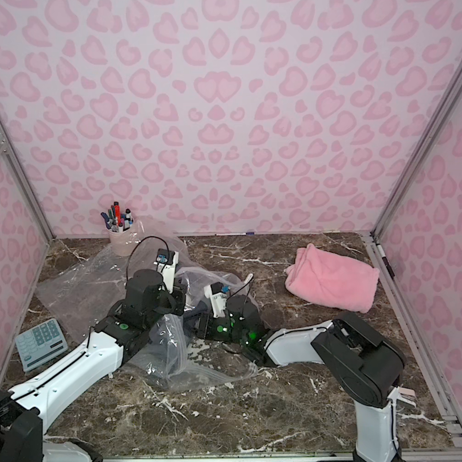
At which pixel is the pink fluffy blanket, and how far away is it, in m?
(324, 278), 1.062 m
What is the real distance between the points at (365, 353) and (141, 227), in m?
0.845
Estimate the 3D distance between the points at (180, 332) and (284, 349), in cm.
23.9
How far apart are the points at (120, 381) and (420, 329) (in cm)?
90.0
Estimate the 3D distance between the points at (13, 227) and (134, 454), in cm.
74.7
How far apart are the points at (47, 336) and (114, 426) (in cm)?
32.0
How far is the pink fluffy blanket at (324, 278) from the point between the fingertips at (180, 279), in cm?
48.7
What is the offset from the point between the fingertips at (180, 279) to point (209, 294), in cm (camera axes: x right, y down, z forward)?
7.3, 3.9, 3.8
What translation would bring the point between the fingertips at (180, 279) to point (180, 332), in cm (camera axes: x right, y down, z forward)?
0.1, 12.0, -4.5
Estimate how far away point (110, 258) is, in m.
1.076
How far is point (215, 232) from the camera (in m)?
1.261
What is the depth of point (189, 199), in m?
1.161
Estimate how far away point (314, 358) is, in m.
0.602
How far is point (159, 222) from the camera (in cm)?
121.9
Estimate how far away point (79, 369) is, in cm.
51.5
